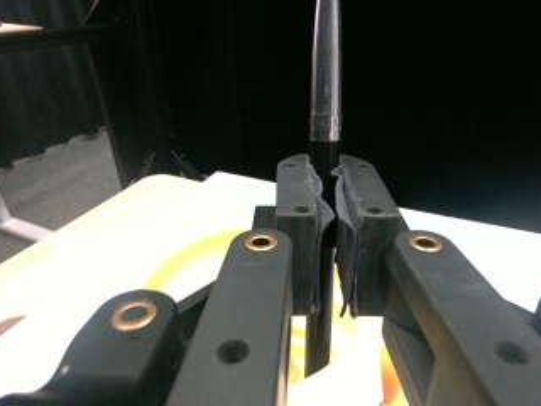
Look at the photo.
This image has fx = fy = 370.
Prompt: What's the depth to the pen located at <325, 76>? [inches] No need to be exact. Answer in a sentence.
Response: The distance between the lens and the pen located at <325, 76> is 4 inches.

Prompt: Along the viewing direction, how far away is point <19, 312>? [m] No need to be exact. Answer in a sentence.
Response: Looking through the camera, point <19, 312> is about 0.28 metres away.

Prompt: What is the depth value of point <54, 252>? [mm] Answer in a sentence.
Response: Looking through the camera, point <54, 252> is about 346 millimetres away.

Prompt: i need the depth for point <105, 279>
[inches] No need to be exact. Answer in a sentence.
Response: The distance between the lens and point <105, 279> is 11 inches.

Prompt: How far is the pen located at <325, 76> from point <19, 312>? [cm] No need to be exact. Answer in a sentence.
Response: Going straight from the pen located at <325, 76> to point <19, 312> covers 29 centimetres.

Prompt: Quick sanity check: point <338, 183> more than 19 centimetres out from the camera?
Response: No.

